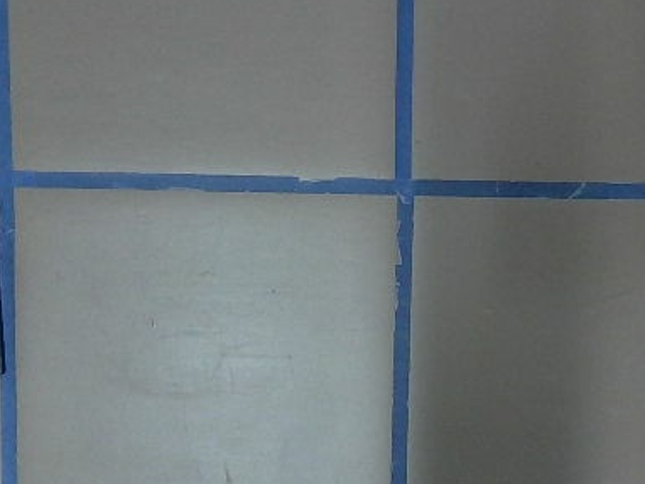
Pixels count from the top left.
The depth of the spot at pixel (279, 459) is 48.4 cm.
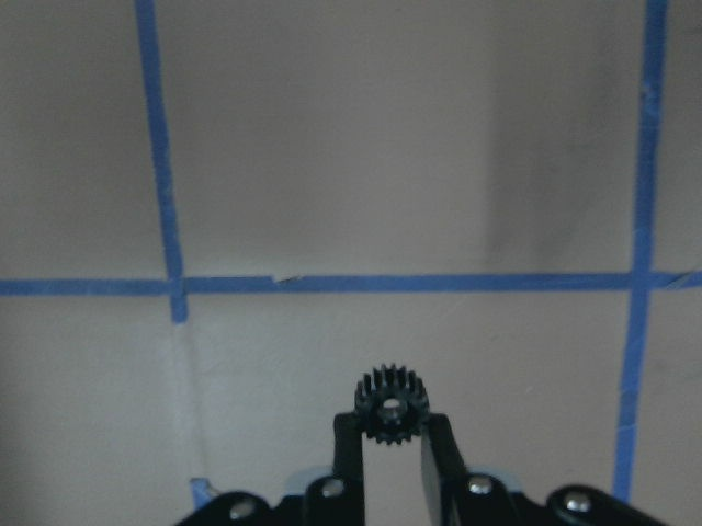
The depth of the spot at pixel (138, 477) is 31.3 cm.
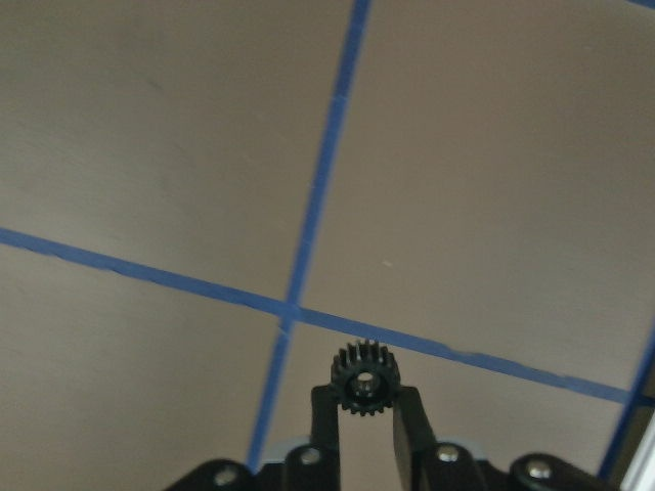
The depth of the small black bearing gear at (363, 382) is 16.6 cm.
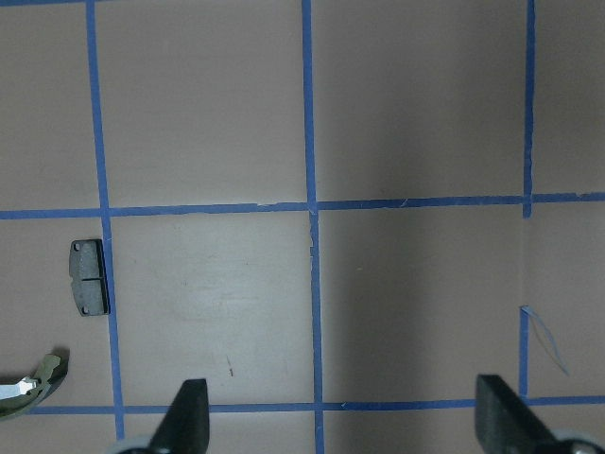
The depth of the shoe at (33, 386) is 50.1 cm.
